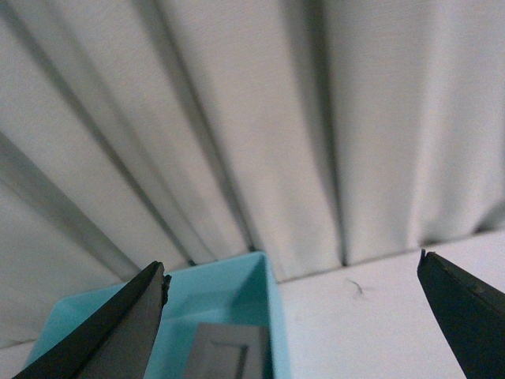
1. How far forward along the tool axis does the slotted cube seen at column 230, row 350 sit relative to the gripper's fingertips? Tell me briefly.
Around 12.2 cm forward.
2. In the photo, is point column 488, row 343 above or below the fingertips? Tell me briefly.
In the photo, point column 488, row 343 is below the fingertips.
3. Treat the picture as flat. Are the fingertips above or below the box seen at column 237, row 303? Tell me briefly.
The fingertips appear above the box seen at column 237, row 303 in the picture.
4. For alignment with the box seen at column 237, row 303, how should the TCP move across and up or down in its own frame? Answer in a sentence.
It's 3.0 cm left and 28.4 cm down.
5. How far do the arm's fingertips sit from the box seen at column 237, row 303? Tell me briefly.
Looks like 36.5 cm.
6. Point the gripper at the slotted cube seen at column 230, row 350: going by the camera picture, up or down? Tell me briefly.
In the picture, down.
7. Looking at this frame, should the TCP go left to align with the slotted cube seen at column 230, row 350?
Yes.
